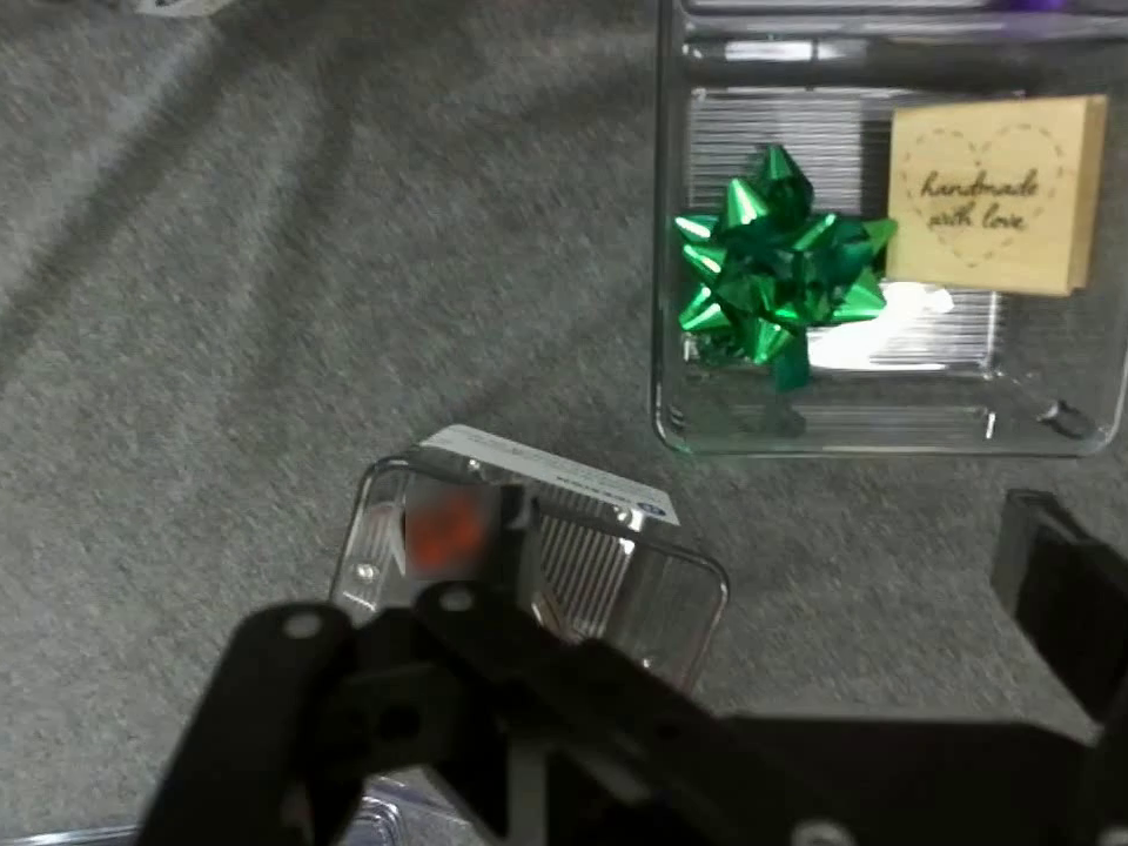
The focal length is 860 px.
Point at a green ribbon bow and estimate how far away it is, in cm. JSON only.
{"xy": [780, 264], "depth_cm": 26.0}
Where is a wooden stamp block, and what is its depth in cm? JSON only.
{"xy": [980, 194], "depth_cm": 24.2}
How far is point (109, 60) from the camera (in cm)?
27.1
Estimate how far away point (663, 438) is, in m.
0.303
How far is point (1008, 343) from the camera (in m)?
0.290
